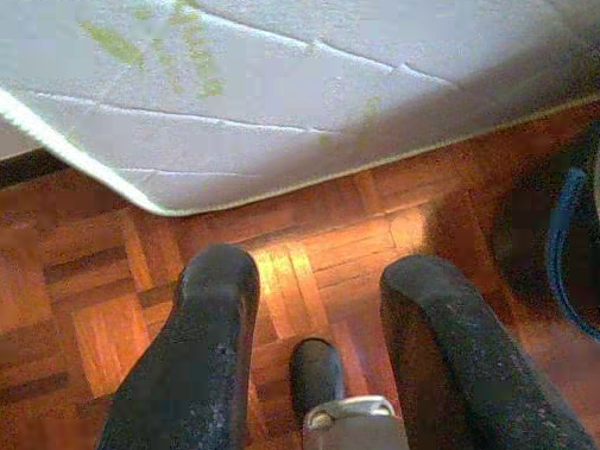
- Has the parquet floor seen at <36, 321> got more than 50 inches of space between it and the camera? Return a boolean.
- false
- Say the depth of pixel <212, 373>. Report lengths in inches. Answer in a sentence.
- From the viewpoint of this photo, pixel <212, 373> is 2.5 inches away.
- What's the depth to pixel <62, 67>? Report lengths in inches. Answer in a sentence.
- From where the picture was taken, pixel <62, 67> is about 10.6 inches away.
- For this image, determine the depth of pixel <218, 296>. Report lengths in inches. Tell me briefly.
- The picture puts pixel <218, 296> at a depth of 3.0 inches.
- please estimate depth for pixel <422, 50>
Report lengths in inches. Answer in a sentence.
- The distance between the camera and pixel <422, 50> comes out to 15.3 inches.
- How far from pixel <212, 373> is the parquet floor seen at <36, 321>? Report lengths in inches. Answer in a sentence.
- The distance of the parquet floor seen at <36, 321> from pixel <212, 373> is about 28.2 inches.
